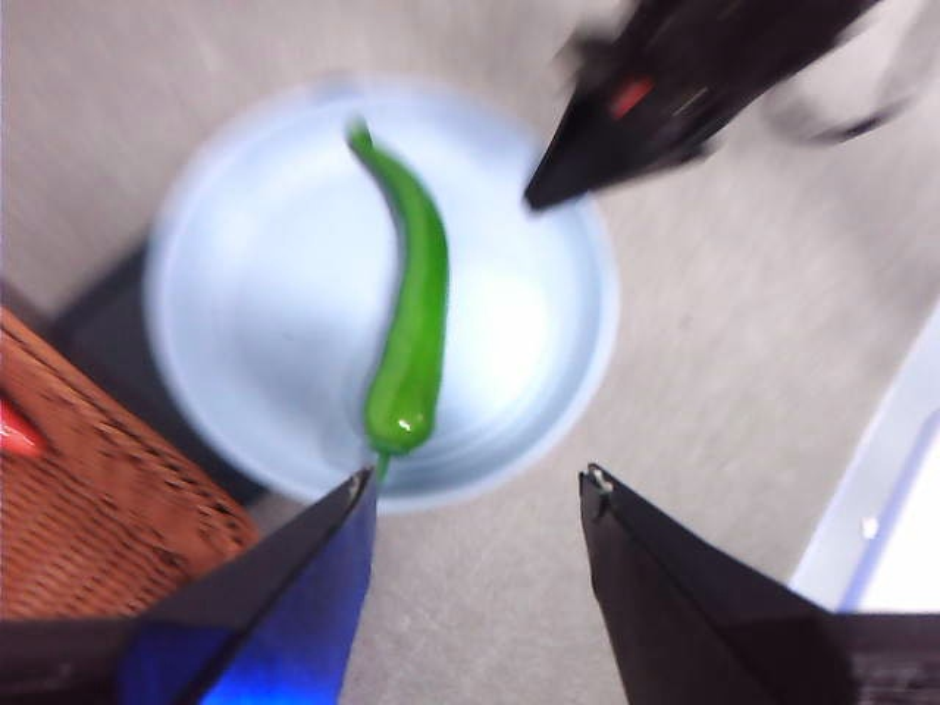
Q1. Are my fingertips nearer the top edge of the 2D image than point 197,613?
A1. yes

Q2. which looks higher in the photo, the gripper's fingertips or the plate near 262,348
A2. the plate near 262,348

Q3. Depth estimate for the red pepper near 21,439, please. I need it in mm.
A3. 340

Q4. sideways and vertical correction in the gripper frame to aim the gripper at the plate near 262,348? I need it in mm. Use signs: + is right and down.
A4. -124, 59

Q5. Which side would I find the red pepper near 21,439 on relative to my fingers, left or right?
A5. left

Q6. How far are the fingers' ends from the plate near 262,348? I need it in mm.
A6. 278

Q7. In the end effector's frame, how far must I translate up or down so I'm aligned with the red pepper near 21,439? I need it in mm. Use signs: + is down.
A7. 88

